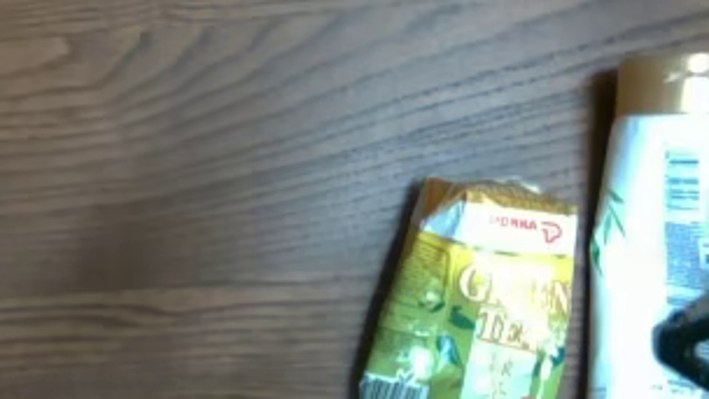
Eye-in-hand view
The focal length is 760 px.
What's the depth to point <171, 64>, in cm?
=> 35.3 cm from the camera.
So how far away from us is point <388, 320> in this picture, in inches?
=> I'd say 13.0 in.
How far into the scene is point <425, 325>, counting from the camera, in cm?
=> Close to 32.3 cm.
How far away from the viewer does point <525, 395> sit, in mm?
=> That's 319 mm.
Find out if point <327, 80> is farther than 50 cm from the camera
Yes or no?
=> No
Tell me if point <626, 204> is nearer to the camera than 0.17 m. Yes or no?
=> No
